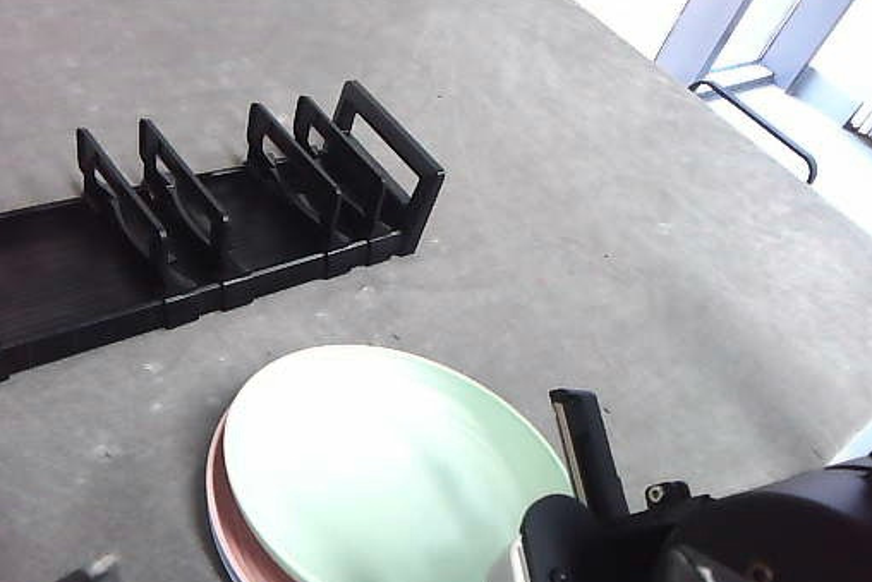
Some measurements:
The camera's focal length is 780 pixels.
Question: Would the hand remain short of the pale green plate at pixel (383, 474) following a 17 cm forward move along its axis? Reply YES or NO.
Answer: YES.

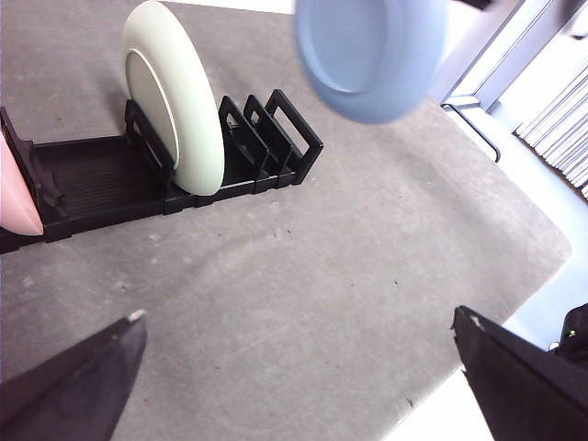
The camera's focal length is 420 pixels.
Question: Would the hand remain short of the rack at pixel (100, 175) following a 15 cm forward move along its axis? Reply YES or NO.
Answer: YES.

